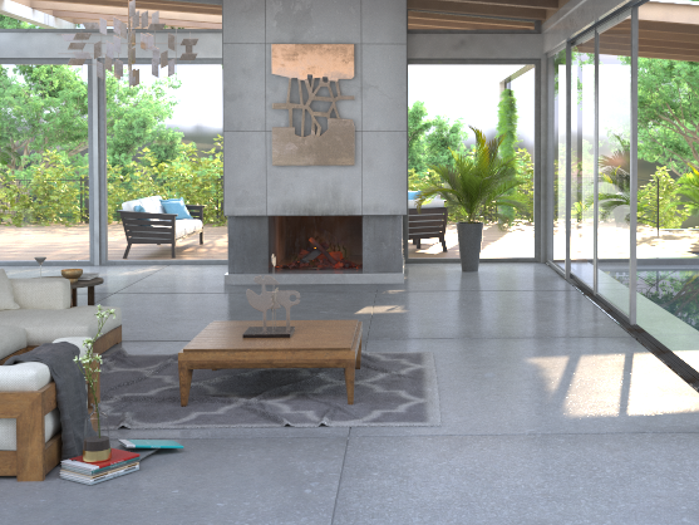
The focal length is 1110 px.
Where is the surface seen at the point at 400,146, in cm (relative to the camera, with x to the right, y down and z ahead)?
(58, -130, 1240)

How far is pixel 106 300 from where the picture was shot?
1149 centimetres

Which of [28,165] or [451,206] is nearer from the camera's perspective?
[451,206]

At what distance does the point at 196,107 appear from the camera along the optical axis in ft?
48.0

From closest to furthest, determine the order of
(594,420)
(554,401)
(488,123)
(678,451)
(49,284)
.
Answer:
(678,451)
(594,420)
(554,401)
(49,284)
(488,123)

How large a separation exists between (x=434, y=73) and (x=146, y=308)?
5459mm

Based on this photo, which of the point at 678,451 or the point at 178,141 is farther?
the point at 178,141

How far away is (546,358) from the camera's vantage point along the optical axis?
809cm

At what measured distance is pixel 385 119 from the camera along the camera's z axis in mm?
12376

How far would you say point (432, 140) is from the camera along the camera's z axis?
1450 centimetres

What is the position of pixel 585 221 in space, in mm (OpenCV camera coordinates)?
(2543, -435, 11839)

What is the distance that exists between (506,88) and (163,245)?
16.2 ft

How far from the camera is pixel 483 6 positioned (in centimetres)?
1373

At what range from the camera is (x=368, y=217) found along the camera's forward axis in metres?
12.6

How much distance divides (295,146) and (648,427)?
7.06 m

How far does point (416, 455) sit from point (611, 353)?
304cm

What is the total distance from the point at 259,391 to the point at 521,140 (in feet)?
26.9

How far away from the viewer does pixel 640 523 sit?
4595mm

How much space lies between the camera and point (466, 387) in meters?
7.20

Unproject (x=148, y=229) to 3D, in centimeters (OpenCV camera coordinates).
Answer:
(-260, -44, 1481)

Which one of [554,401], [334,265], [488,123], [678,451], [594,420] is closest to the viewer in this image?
[678,451]

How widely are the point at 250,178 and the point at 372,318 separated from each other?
10.2 feet

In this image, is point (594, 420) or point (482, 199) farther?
point (482, 199)
